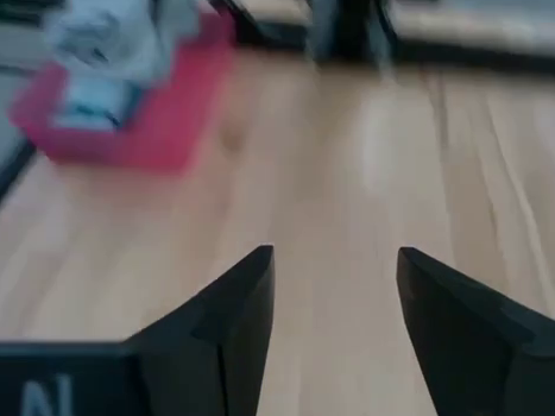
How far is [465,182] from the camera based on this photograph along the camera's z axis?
0.429 m

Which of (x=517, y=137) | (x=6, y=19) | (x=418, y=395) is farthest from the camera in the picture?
(x=6, y=19)

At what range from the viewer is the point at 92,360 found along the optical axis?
1.39 inches

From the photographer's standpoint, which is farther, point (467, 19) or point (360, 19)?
point (467, 19)

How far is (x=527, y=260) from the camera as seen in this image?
370mm

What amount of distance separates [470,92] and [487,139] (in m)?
0.092

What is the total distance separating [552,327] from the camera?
0.205ft

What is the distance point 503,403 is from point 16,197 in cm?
46.8

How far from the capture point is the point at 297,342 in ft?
1.062

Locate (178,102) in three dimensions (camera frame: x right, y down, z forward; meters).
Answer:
(-0.122, -0.131, 0.488)

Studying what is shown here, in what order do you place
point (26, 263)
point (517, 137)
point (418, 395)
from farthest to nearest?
1. point (517, 137)
2. point (26, 263)
3. point (418, 395)

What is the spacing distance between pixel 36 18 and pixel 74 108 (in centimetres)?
27.0

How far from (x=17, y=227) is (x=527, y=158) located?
565 mm

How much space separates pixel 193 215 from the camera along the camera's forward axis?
39.9 cm

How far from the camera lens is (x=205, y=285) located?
35.4 cm

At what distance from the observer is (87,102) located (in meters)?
0.442

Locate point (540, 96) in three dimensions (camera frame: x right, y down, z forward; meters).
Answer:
(0.365, -0.155, 0.520)

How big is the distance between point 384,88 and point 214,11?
24.9 centimetres

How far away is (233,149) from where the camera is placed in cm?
45.5

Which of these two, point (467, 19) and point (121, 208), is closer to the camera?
point (121, 208)

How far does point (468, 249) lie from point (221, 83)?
36.8cm

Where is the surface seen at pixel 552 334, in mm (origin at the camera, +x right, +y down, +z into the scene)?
(44, 20, 60)

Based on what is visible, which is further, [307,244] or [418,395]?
[307,244]
